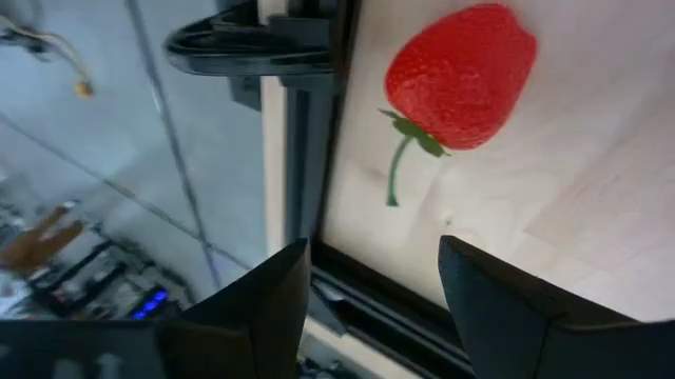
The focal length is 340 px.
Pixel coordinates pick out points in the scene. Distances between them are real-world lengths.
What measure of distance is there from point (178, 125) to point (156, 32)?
1.609 feet

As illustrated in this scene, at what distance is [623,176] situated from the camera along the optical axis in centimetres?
11.6

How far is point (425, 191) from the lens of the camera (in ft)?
0.539

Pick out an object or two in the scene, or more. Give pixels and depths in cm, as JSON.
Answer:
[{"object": "red toy strawberry", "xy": [462, 73], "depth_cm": 9.3}, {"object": "black frame rail", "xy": [301, 158], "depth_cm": 17.1}]

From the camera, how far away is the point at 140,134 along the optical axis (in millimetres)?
2074

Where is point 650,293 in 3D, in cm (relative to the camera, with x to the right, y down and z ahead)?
(12.7, 4.1, 13.9)

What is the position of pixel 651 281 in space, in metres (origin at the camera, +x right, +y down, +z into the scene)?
(0.124, 0.036, 0.136)

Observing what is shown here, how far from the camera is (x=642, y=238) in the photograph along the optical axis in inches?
4.96

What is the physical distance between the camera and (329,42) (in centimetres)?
11.2

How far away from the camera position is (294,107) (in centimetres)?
14.7

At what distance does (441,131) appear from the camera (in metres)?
0.102

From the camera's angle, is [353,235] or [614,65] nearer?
[614,65]

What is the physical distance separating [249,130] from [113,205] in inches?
101.61

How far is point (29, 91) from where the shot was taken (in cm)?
257.4

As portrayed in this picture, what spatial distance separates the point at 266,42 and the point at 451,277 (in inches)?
3.82

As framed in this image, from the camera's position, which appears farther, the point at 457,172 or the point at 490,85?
the point at 457,172

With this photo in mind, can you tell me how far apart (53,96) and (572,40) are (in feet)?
10.530
